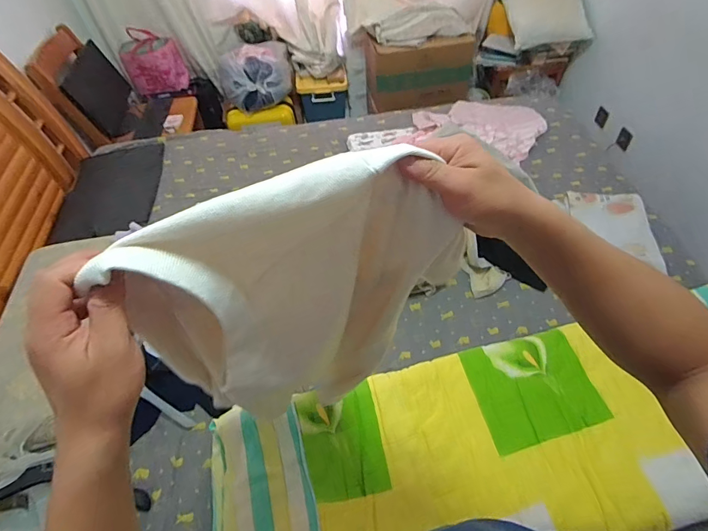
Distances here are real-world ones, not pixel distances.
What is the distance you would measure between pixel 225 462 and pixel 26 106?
1708mm

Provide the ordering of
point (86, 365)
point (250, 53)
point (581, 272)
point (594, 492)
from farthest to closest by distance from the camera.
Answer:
point (250, 53) > point (594, 492) > point (581, 272) > point (86, 365)

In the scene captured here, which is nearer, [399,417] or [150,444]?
[399,417]

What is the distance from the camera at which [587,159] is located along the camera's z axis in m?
1.70

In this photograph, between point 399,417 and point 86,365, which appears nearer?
point 86,365

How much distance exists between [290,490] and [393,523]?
248mm

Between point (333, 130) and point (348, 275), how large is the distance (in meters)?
1.81

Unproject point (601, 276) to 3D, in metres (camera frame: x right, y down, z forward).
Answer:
(0.219, 0.010, 0.345)

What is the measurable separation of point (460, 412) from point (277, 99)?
202.1 centimetres

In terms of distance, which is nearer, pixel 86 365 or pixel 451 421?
pixel 86 365

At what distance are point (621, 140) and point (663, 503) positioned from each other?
7.037ft

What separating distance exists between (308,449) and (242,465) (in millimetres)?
159

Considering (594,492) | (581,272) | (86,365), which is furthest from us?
(594,492)

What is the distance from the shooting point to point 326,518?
2.975ft

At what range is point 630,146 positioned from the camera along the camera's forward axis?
2.25m

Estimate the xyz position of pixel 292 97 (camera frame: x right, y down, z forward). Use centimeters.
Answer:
(-38.8, -108.0, 260.3)

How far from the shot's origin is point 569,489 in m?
0.89

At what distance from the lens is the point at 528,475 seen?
0.92 metres

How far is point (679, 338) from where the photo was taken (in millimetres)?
338

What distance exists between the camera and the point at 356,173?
1.014 ft

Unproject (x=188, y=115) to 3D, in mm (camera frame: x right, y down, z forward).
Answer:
(-1037, -945, 2571)

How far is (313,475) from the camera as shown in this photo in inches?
37.78

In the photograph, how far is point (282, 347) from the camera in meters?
0.43
